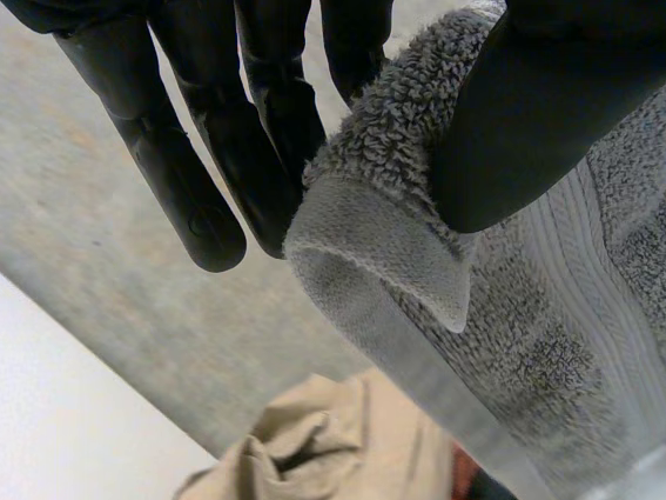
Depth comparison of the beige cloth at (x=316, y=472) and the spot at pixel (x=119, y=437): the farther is the spot at pixel (x=119, y=437).
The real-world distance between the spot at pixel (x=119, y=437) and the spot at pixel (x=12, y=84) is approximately 521 millimetres.
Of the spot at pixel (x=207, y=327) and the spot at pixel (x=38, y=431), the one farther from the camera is the spot at pixel (x=207, y=327).
